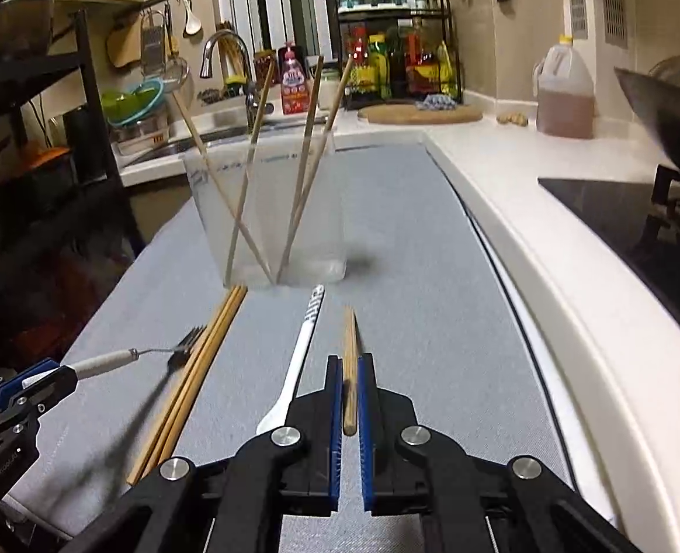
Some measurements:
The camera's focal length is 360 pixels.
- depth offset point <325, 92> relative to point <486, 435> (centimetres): 96.3
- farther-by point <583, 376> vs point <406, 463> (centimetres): 11.3
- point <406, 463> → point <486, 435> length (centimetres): 16.6
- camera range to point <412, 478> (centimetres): 6.9
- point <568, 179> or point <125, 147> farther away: point <125, 147>
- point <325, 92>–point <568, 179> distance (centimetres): 99.4
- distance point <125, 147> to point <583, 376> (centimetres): 147.7
